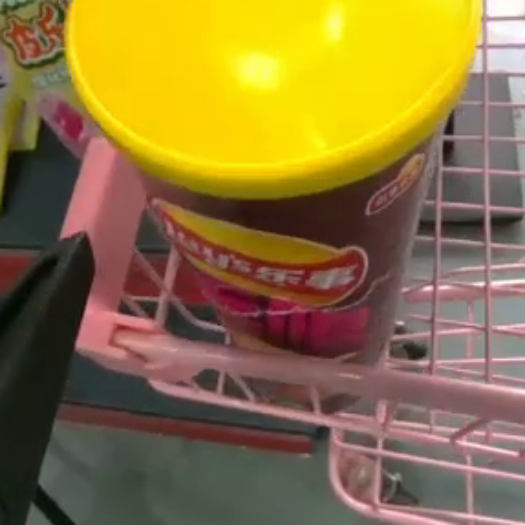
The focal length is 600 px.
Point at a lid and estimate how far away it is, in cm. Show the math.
Location: (269, 61)
Edge pixels: (72, 72), (465, 72)
Size in the image = 465 - 72 = 393 px
Physical size: about 5.9 cm
Depth = focal length * physical size / size in the image = 600 * 5.9 / 393 = 9.0 cm
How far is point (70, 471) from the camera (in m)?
0.919
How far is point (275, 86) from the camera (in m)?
0.087
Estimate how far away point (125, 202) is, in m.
0.213
